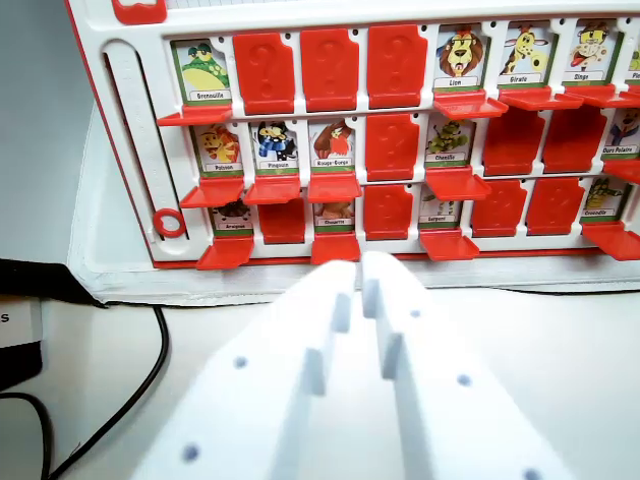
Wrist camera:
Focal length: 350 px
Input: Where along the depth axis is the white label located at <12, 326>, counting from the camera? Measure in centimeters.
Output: 23.4 centimeters
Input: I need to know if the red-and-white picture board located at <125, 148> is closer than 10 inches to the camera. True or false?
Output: True
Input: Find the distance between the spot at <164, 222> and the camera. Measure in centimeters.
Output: 21.7 centimeters
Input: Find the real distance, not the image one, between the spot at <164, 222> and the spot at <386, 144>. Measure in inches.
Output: 5.5 inches
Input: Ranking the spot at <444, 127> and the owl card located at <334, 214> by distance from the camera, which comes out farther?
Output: The owl card located at <334, 214>
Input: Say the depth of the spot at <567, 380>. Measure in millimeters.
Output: 224 millimeters
